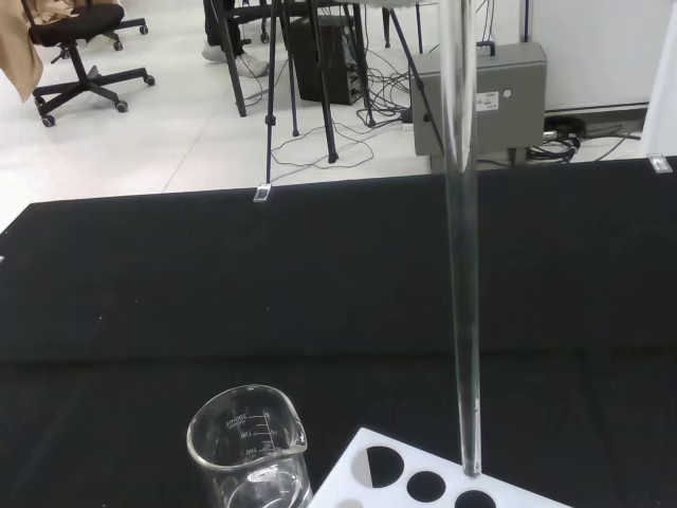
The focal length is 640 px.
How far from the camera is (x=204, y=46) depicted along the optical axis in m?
4.155

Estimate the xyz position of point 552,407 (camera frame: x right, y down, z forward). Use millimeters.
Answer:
(165, 120, 508)

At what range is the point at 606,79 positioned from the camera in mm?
2434

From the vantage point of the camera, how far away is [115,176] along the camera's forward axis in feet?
8.945

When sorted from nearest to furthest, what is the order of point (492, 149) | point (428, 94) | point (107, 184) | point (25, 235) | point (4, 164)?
point (25, 235), point (428, 94), point (492, 149), point (107, 184), point (4, 164)

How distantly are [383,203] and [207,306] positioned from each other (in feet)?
0.862

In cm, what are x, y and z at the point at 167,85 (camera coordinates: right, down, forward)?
(-97.5, -95.5, 364.8)

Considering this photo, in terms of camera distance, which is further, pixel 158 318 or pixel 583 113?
pixel 583 113

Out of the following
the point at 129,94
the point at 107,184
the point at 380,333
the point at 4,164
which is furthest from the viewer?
the point at 129,94

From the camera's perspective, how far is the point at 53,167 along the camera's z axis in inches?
112.81

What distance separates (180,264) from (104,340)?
0.444 feet

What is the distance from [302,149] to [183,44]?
2001 mm

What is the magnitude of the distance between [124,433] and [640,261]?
511 millimetres

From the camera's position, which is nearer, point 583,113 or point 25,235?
point 25,235

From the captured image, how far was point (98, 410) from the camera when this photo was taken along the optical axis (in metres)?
0.567

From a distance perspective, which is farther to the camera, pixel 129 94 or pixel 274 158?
pixel 129 94

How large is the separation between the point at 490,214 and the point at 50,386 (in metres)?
0.499

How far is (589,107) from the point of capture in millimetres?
2495

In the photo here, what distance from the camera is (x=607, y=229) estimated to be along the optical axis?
705mm

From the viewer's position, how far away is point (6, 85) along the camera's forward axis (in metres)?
3.974

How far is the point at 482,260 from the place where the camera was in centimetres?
68.3

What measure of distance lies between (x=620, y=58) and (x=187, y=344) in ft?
7.415

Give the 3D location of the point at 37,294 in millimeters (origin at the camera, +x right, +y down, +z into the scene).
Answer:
(-341, 45, 731)
